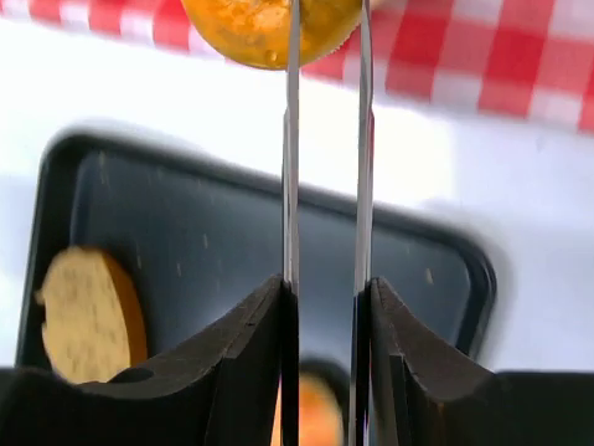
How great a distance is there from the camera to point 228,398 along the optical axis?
0.09 meters

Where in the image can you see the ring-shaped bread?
(228,6)

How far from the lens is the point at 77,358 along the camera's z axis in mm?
391

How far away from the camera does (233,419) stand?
0.289 feet

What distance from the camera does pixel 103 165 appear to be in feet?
1.29

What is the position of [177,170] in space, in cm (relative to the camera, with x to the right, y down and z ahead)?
(-8.7, -3.8, 37.0)

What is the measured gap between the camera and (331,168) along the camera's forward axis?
32.9cm

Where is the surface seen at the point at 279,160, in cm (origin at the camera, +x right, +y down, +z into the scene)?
(-1.1, -4.3, 34.1)

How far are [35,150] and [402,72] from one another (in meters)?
0.31

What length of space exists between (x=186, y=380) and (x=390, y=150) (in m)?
0.26

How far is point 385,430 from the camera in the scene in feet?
0.32

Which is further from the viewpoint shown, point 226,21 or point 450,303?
point 450,303

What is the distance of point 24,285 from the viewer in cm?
40.7

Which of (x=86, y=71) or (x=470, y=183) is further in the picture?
(x=86, y=71)

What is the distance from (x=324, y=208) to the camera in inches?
13.08

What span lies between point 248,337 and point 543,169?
24.9 cm

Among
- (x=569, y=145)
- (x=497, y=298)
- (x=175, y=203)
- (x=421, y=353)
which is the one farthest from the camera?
(x=175, y=203)

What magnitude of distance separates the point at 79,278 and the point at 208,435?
34.4 cm
